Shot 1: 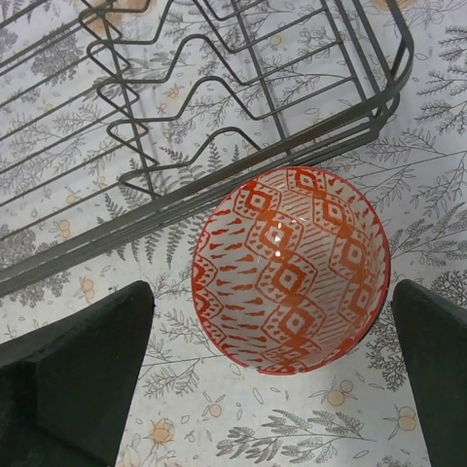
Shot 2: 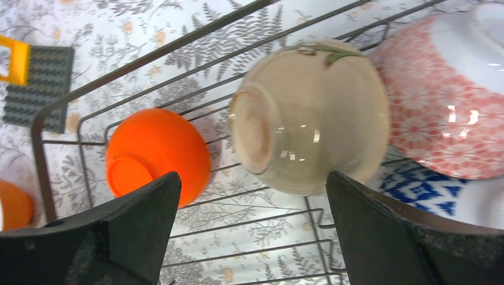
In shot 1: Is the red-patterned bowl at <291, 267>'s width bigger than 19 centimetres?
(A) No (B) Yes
(A) No

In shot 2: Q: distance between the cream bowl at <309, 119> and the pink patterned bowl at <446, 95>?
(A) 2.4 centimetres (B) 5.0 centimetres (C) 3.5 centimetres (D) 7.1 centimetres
(D) 7.1 centimetres

